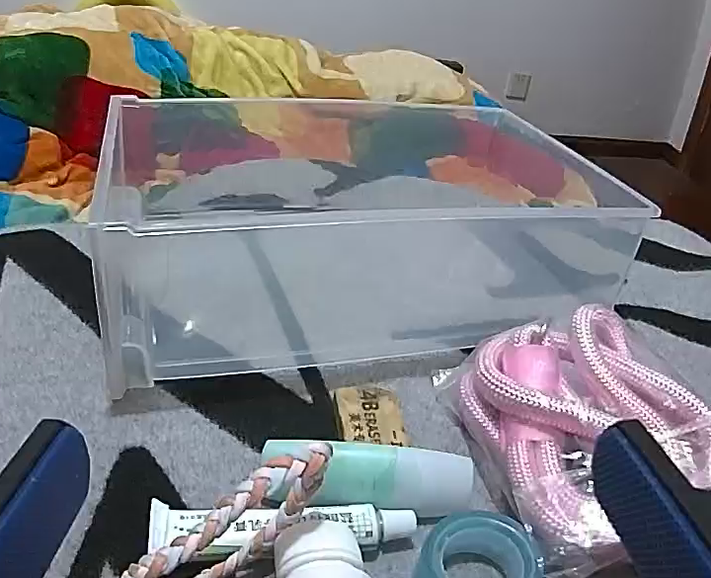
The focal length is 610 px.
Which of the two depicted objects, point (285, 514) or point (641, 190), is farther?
point (641, 190)

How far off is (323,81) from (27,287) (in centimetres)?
67.4

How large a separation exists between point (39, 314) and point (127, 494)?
114 millimetres

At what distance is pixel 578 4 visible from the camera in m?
1.890

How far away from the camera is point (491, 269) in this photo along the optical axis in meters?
0.256

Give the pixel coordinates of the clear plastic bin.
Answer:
(342, 248)

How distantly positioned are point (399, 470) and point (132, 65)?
68.5 centimetres

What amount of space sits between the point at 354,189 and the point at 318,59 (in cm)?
58.7

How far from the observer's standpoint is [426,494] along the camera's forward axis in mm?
193

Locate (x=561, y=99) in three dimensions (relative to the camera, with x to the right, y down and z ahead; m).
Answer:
(0.784, -0.709, 2.128)

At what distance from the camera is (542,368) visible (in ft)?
0.749

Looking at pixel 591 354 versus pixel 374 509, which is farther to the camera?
pixel 591 354

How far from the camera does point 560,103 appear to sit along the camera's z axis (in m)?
2.138

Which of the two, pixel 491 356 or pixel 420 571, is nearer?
pixel 420 571

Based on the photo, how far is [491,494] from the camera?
211 millimetres

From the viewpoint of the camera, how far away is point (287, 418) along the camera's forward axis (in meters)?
0.233

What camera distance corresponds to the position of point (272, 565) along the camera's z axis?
0.176 meters

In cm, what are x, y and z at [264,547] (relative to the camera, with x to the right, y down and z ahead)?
(-2.6, 7.6, 16.6)
